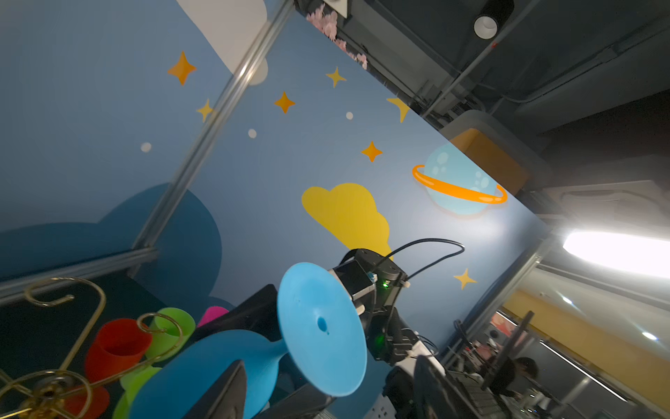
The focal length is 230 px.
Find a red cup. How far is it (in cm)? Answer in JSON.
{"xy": [105, 354], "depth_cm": 38.4}
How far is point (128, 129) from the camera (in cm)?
49.8
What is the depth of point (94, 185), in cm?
51.6
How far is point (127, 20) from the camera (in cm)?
37.8
